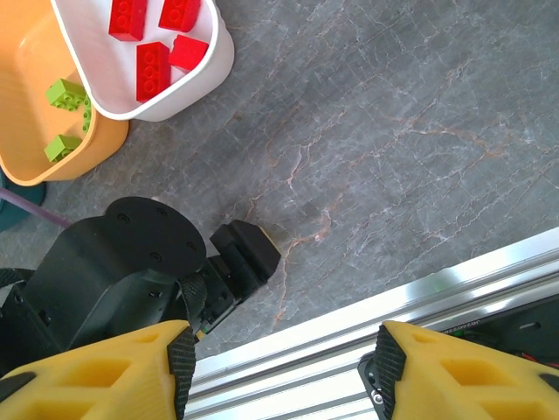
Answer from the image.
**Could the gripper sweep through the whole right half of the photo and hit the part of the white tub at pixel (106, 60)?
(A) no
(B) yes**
A

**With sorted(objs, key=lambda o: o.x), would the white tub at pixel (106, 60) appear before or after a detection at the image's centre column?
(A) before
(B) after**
A

